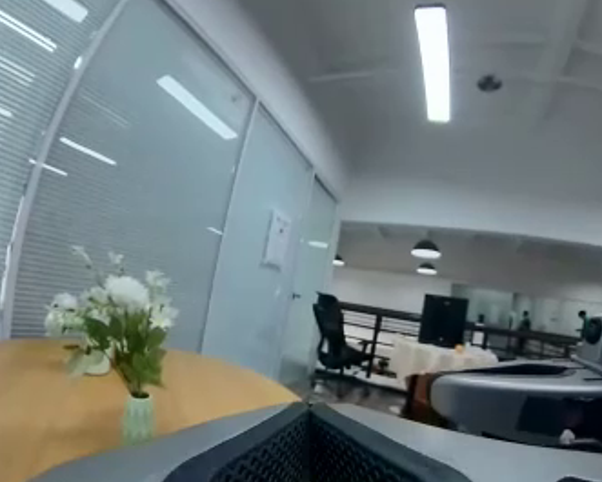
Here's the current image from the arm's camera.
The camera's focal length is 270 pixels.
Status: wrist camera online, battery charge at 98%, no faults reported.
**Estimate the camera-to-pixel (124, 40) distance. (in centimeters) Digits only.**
99.0

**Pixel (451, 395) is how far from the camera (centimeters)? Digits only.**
12.2

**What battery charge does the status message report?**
98%

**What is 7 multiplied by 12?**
84

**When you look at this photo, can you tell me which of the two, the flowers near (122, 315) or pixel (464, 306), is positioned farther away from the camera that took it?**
pixel (464, 306)

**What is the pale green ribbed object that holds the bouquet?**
It is a small vase.

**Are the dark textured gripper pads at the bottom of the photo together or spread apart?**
They appear to be together, so the gripper looks closed.

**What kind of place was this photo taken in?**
An indoor office

